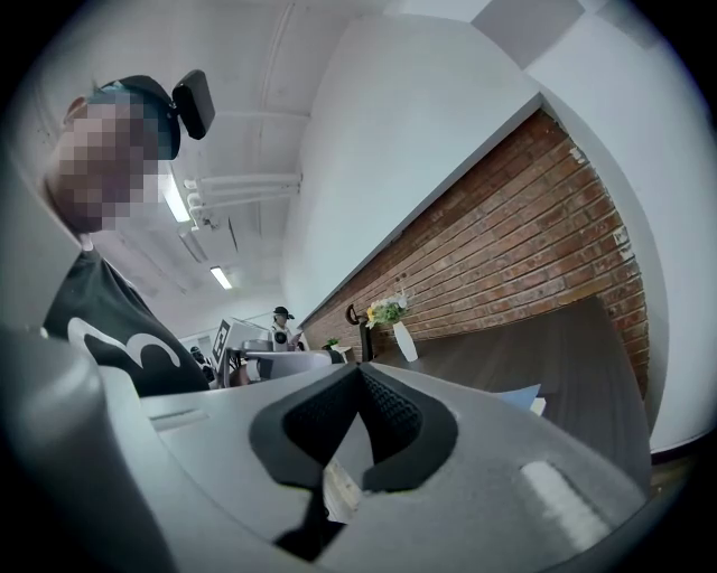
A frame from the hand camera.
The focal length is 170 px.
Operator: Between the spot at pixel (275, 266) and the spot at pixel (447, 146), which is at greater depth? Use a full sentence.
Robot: Ranking the spot at pixel (275, 266) and the spot at pixel (447, 146) by depth, the farther comes out as the spot at pixel (275, 266).
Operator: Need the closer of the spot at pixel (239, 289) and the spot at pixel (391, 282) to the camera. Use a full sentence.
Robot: Depth-wise, of the spot at pixel (239, 289) and the spot at pixel (391, 282), the nearer is the spot at pixel (391, 282).
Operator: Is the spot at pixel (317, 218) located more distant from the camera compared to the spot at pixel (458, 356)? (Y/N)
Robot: Y
